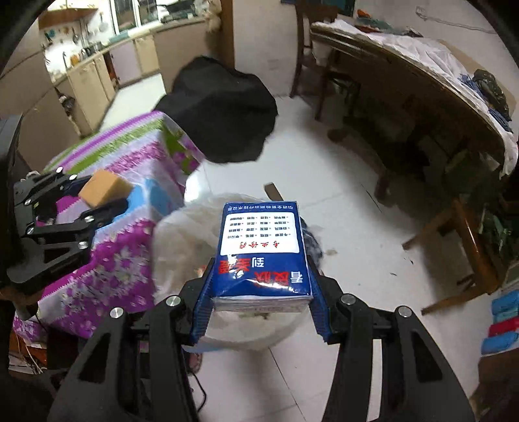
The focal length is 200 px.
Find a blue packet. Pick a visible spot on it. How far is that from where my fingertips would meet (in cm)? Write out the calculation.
Where the fingertips would meet: pixel (263, 268), depth ≈ 12.9 cm
Blue packet: pixel (260, 270), depth ≈ 9.2 cm
Ahead = object depth − fingertip depth = 9.2 − 12.9 = -3.7 cm
Right of the fingertips ≈ -0.2 cm
Down from the fingertips ≈ -1.0 cm
Distance = √(ahead² + right² + down²) = √((-3.7)² + (-0.2)² + (-1.0)²) = 3.8 cm
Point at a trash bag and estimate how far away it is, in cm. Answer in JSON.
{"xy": [224, 107], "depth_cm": 101.9}
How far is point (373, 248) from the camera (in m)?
0.80
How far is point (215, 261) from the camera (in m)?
0.10
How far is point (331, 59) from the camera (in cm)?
68.4
